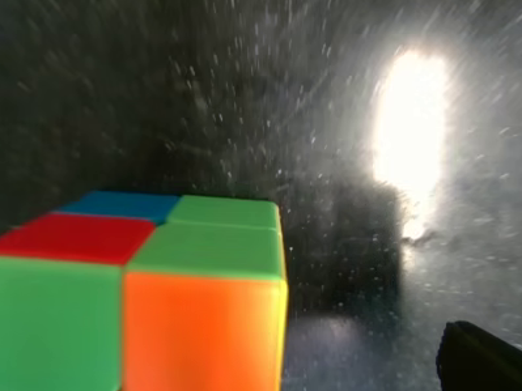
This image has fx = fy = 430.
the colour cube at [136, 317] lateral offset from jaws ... 1.7 cm left
